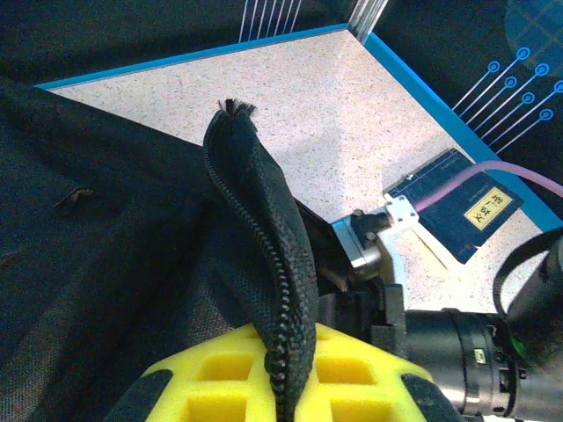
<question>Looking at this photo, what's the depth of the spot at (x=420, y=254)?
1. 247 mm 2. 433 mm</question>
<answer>2</answer>
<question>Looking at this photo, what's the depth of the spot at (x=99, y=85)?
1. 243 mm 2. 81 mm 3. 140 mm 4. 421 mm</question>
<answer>4</answer>
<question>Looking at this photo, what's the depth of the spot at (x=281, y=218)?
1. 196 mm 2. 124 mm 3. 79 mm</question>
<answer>3</answer>
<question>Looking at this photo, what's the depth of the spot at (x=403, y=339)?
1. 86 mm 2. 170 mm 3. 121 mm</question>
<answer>2</answer>
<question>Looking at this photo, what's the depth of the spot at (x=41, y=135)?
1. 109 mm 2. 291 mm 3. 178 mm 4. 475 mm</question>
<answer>2</answer>
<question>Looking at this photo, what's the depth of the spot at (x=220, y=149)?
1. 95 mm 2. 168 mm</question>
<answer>1</answer>
